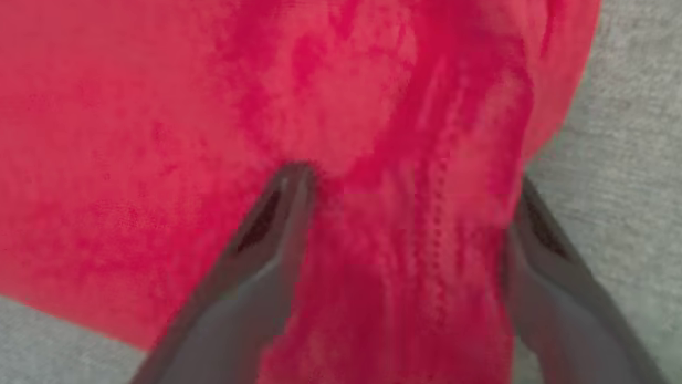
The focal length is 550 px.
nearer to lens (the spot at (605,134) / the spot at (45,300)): The spot at (605,134)
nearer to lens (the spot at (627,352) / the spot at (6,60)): The spot at (627,352)
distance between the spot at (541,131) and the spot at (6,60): 11 cm
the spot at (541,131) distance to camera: 8 cm
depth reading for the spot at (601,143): 8 cm
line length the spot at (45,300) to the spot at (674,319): 13 cm
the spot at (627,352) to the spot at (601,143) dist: 3 cm
